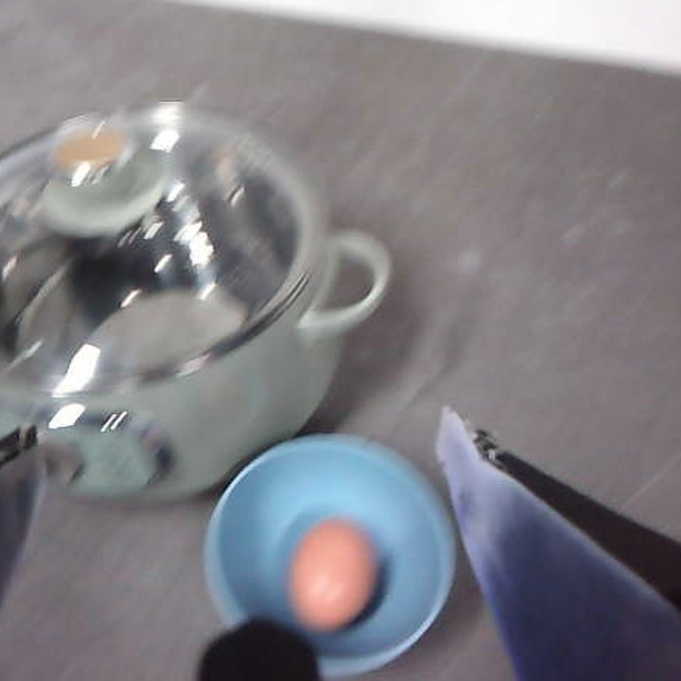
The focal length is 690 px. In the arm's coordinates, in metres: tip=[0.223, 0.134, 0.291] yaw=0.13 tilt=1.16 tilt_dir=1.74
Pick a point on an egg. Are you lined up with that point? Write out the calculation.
Egg: pixel (333, 570)
Spot straight below the gripper: below the picture
Error right in the picture: about 0.028 m
Error up in the picture: about 0.082 m
Picture right, in the arm's axes = (cos(yaw), sin(yaw)) = (cos(0.13), sin(0.13)) = (0.992, 0.130)
Picture up, in the arm's axes = (-sin(yaw), cos(yaw)) = (-0.130, 0.992)
Move = error right * picture right + error up * picture up = 0.028 * (0.992, 0.130) + 0.082 * (-0.130, 0.992) = (0.017, 0.085) m
Target = tip + move = (0.223, 0.134) + (0.017, 0.085) = (0.240, 0.219) m
Distance to move = sqrt(0.017^2 + 0.085^2) = 0.087 m
Lined up (within 0.02 m)? 0.087 >= 0.02, so no
